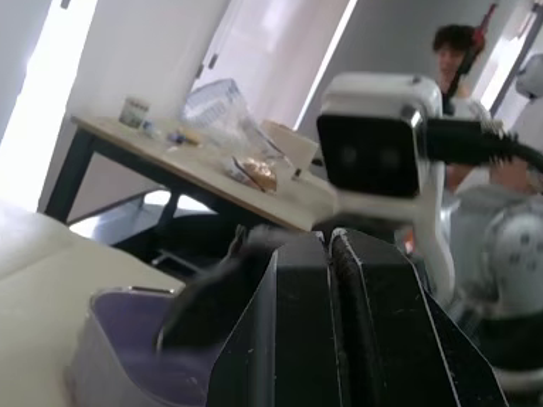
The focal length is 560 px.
Hey, which is nearer the camera, the spot at pixel (349, 280) or the spot at pixel (20, 213)?
Answer:
The spot at pixel (349, 280).
Hey, which is nearer the camera, the spot at pixel (397, 257) or the spot at pixel (350, 128)?
Answer:
The spot at pixel (397, 257).
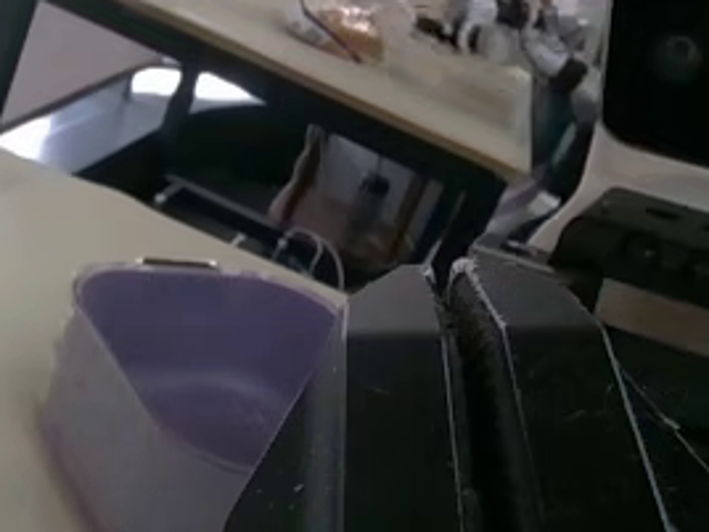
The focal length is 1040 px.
Hey, which is nearer the camera, the spot at pixel (3, 451) or the spot at pixel (392, 99)?
Answer:
The spot at pixel (3, 451).
Hey, which is nearer the camera, the spot at pixel (104, 498) or the spot at pixel (263, 64)?
Answer:
The spot at pixel (104, 498).
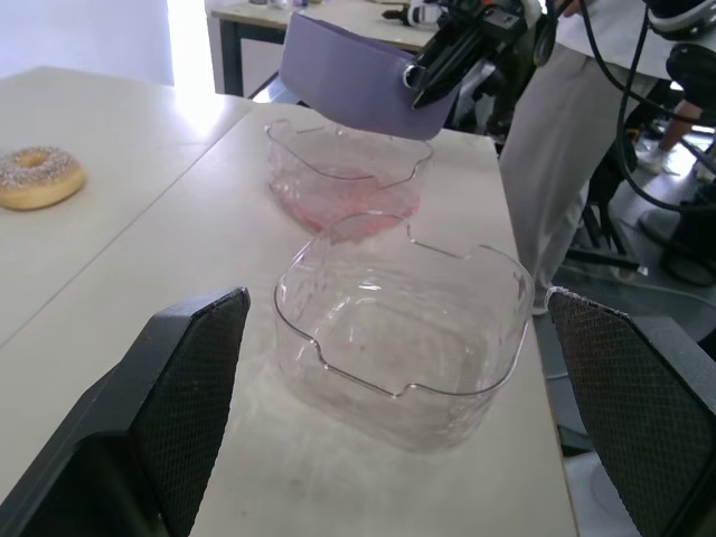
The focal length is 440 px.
Hey, which is nearer the camera, the spot at pixel (432, 380) or the spot at pixel (142, 208)?
Answer:
The spot at pixel (432, 380).
Hey, which is nearer the camera, the spot at pixel (252, 217) or the spot at pixel (387, 462)?
Answer:
The spot at pixel (387, 462).
